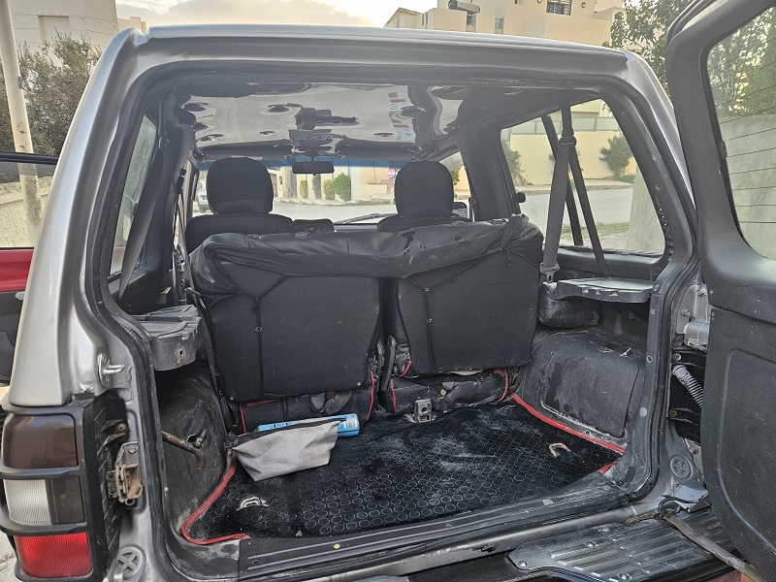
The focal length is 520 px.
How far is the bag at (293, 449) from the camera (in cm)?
150.8
